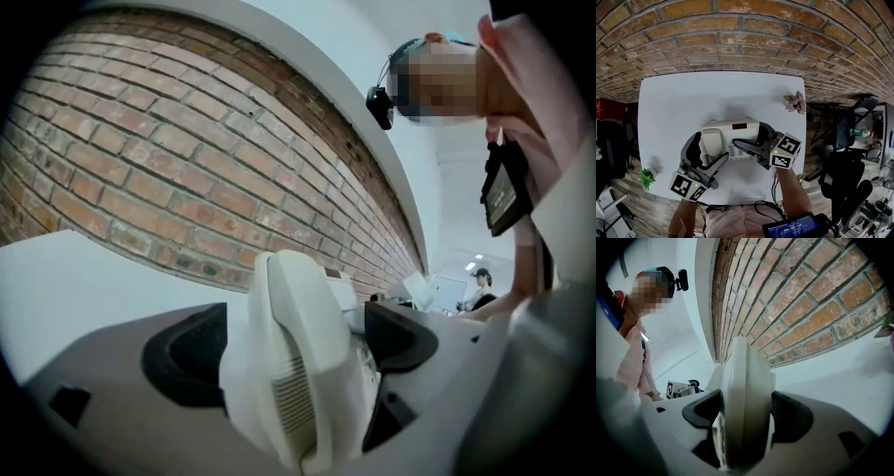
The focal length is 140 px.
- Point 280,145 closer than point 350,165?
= Yes
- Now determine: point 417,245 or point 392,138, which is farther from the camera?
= point 417,245
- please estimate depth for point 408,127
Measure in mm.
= 519
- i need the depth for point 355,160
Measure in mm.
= 511
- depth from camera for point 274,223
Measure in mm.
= 363
